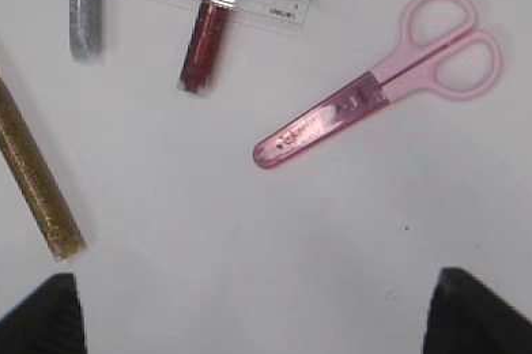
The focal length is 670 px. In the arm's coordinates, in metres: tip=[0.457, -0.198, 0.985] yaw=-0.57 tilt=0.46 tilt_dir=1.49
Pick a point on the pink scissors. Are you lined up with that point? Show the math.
Pink scissors: at (365, 101)
Going straight down, the gripper lands at: (337, 192)
Error right in the image ≈ 0.013 m
Error up in the image ≈ 0.043 m
Image right, in the arm's axes = (cos(yaw), sin(yaw)) = (cos(-0.57), sin(-0.57)) = (0.842, -0.540)
Image up, in the arm's axes = (-sin(yaw), cos(yaw)) = (0.540, 0.842)
Move = error right · image right + error up · image up = 0.013 · (0.842, -0.540) + 0.043 · (0.540, 0.842) = (0.034, 0.029) m
Goal = tip + move = (0.457, -0.198) + (0.034, 0.029) = (0.491, -0.169) m
Length of the move = √(0.034² + 0.029²) = 0.045 m
Lined up (within 0.02 m)? 0.045 ≥ 0.02, so no
